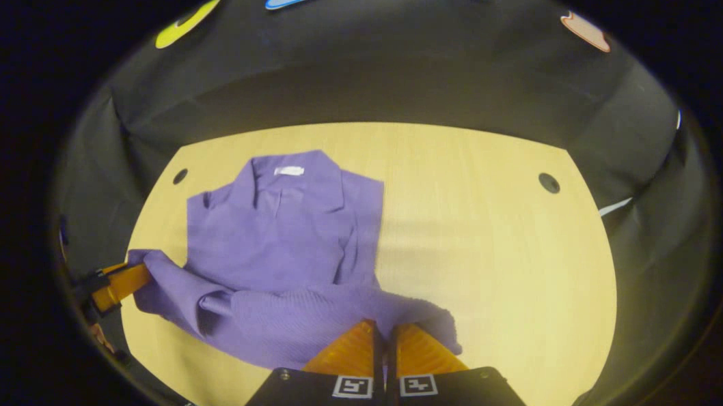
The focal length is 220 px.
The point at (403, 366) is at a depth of 7 centimeters.
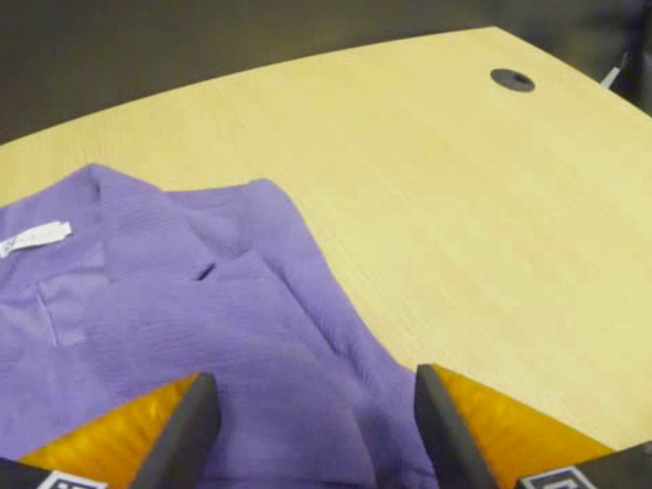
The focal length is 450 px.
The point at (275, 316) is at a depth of 23 centimeters.
